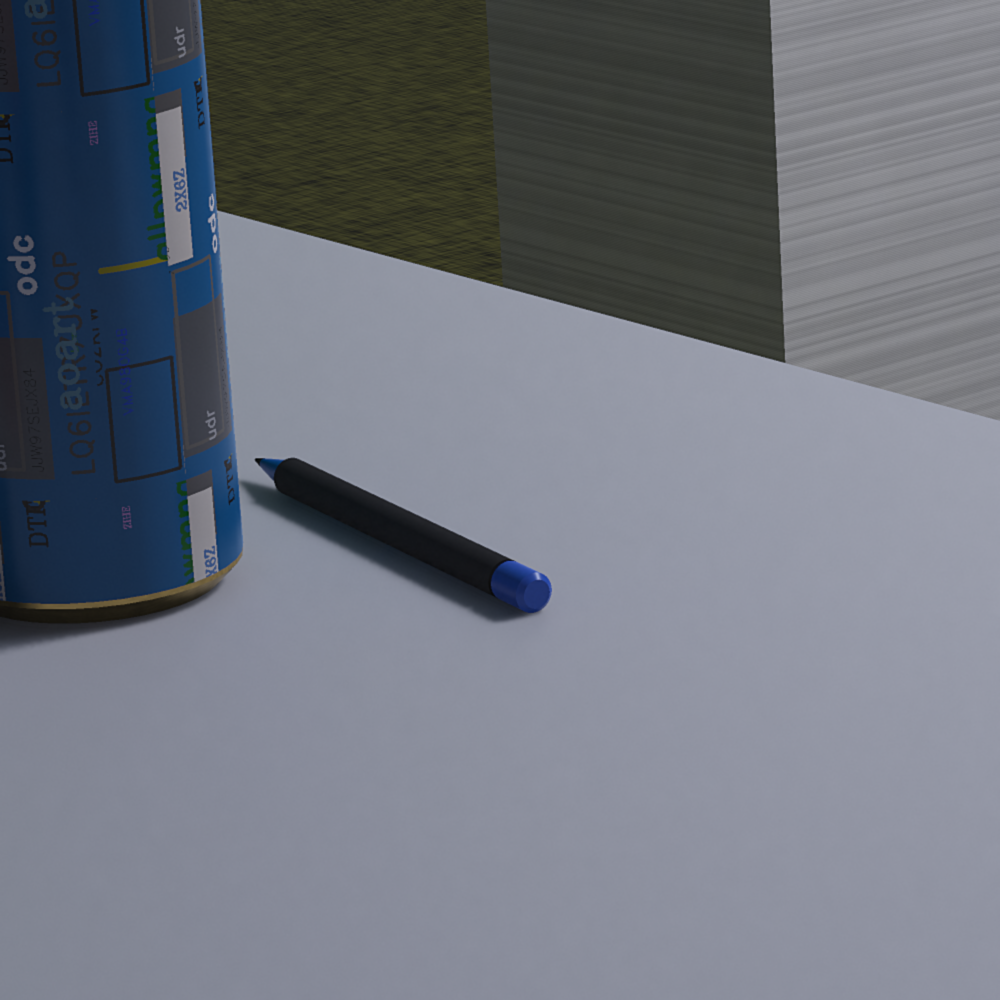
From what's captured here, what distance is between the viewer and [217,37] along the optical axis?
485.6 cm

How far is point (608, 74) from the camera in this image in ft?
5.72

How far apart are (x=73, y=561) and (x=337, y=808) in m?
0.10

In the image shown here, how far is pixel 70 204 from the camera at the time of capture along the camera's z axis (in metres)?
0.78

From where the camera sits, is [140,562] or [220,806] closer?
[220,806]

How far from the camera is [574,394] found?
3.022ft

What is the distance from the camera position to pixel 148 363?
789mm

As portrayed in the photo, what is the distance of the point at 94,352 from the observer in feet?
2.57

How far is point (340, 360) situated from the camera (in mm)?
956

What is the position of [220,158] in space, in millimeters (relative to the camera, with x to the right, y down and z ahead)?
(-259, -317, 4313)

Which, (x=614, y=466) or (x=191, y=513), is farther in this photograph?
(x=614, y=466)

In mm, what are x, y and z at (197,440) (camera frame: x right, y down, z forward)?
(-52, -10, 799)

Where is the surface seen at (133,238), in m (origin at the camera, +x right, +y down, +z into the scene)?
(-0.062, -0.044, 0.782)

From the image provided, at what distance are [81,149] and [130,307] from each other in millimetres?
29

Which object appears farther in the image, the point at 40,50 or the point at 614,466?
the point at 614,466

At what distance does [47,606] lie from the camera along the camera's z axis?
2.617ft

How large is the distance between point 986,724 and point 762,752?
3.6 cm

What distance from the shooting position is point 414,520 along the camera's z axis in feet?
2.70

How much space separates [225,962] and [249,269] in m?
0.40

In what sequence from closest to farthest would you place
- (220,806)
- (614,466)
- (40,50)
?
(220,806) → (40,50) → (614,466)

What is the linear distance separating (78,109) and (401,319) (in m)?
0.22

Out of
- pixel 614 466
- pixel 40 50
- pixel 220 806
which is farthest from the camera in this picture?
pixel 614 466

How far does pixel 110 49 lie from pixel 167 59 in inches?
0.48
